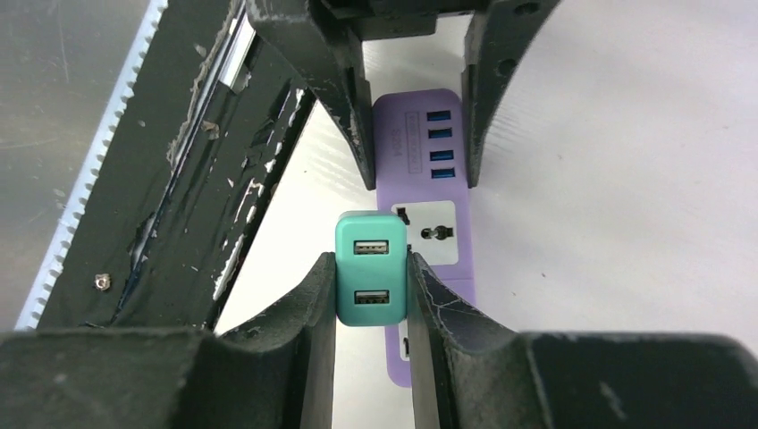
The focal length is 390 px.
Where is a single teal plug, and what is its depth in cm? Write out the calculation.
Pixel: (370, 237)
Opposite edges: (371, 211), (371, 326)
Apparent size = 326 − 211 = 115 px
Real size ≈ 4.1 cm
Distance from the camera = focal length × real size ÷ apparent size = 390 × 4.1 ÷ 115 = 13.9 cm
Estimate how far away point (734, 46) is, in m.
0.217
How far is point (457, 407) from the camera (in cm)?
5.8
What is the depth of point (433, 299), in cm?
9.5
